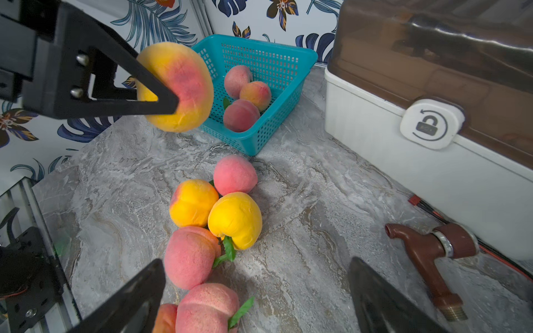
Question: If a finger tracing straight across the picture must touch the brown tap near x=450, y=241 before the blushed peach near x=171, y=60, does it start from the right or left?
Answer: right

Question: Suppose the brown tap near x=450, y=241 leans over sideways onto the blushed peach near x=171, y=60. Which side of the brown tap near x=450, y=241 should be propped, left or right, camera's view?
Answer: left

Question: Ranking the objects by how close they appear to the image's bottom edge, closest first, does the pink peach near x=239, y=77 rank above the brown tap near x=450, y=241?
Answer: no

